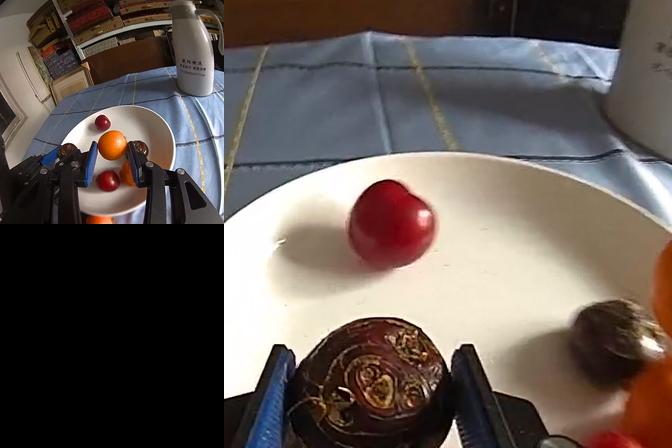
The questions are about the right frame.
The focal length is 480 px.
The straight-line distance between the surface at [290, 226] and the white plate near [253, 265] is 2.8 centimeters.
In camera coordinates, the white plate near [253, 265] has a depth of 19.9 centimeters.
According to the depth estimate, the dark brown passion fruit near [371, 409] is 9.9 centimeters from the camera.
